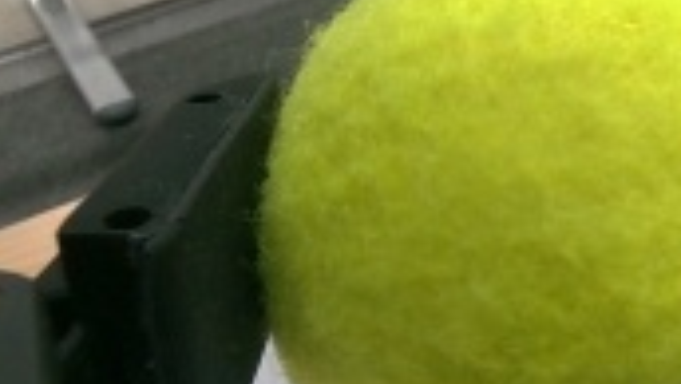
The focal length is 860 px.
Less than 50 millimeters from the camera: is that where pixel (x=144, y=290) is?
No
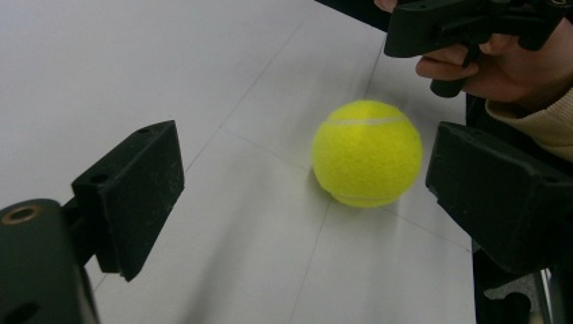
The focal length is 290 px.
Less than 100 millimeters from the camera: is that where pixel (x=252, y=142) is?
No
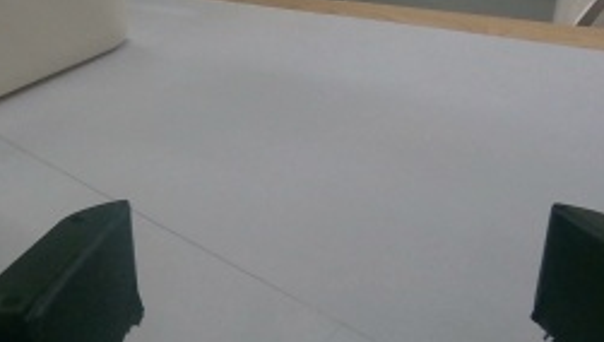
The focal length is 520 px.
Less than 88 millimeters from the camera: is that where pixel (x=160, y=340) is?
No
